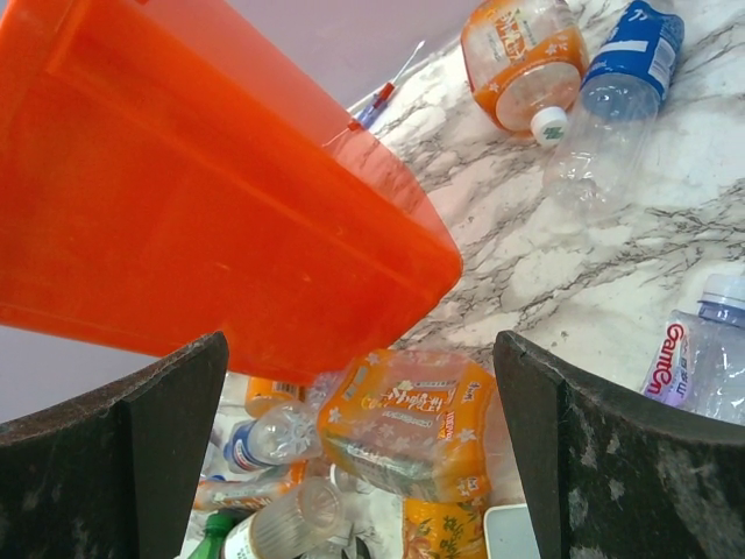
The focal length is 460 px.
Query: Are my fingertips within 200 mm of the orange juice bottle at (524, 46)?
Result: No.
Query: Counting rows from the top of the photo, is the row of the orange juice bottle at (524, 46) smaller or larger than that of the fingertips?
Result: Smaller.
